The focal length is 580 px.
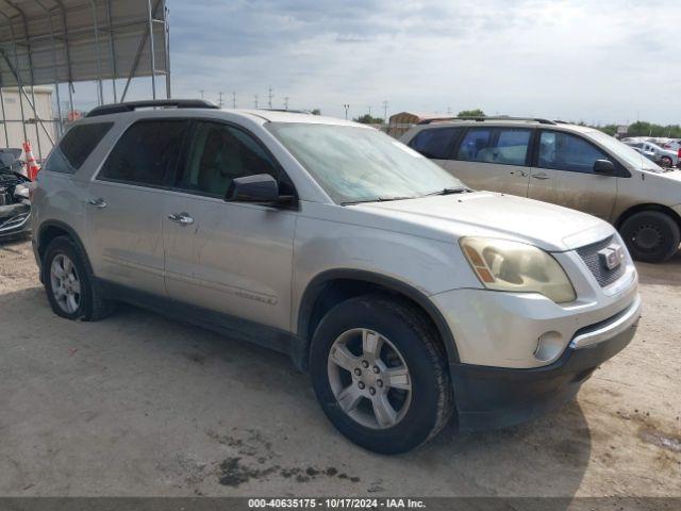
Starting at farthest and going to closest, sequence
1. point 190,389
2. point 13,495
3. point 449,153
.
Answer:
point 449,153 → point 190,389 → point 13,495

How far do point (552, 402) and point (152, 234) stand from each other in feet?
9.20

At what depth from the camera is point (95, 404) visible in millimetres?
3514

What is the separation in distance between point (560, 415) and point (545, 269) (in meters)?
1.23

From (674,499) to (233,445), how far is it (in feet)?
7.18

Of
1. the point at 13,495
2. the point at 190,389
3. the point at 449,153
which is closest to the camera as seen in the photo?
the point at 13,495

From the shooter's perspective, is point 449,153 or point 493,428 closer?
point 493,428

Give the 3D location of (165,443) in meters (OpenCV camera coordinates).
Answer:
(-0.94, 1.01, 3.09)

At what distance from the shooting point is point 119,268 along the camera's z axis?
440 centimetres

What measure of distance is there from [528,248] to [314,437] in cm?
154

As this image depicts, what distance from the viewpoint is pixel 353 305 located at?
300cm

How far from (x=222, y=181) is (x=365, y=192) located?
3.21ft

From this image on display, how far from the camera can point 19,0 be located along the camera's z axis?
38.5ft

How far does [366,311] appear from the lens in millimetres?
2936

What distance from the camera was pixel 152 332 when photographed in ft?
15.6

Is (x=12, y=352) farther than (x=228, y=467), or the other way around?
(x=12, y=352)

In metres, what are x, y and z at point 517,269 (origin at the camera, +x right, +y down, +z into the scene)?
(0.83, 0.07, 2.69)

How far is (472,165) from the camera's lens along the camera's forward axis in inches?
332

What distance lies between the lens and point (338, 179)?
11.3 ft

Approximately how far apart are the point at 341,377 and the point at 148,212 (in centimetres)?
190

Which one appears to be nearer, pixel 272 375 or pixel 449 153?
pixel 272 375

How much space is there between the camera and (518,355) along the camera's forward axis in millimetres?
2611

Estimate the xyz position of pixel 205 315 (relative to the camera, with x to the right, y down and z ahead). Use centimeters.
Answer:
(-90, 40, 387)
